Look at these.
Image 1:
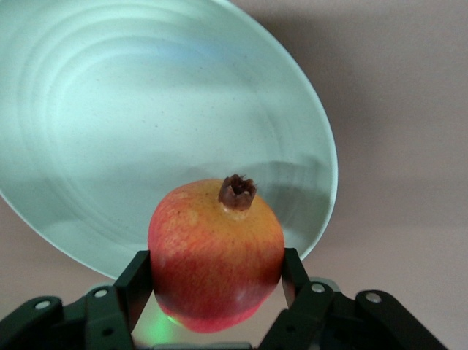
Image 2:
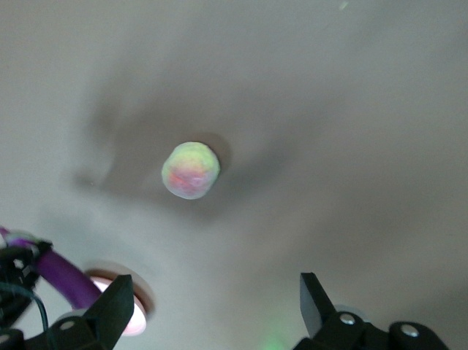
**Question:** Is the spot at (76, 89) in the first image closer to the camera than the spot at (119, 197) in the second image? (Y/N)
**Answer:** Y

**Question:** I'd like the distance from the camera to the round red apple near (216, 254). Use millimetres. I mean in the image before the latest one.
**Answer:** Around 120 millimeters

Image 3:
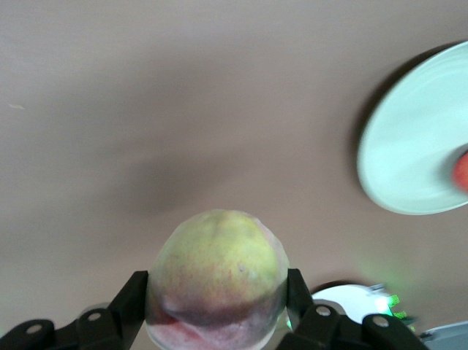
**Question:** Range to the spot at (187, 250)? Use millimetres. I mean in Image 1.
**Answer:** Around 122 millimeters

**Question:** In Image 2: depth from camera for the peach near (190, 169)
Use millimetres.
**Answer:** Around 361 millimeters

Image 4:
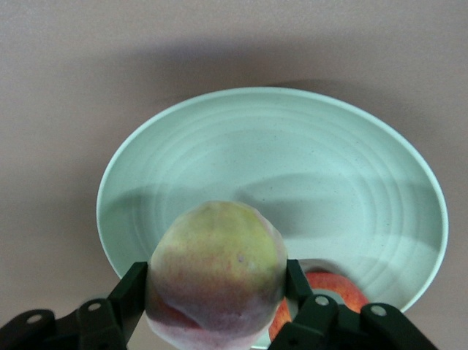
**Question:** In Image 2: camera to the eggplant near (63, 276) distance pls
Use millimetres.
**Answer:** Around 396 millimeters

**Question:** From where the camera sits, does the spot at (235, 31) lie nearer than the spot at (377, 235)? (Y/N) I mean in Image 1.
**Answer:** Y

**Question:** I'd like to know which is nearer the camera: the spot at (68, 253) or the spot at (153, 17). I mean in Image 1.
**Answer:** The spot at (153, 17)

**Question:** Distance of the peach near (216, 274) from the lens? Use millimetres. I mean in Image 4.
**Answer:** Around 128 millimeters

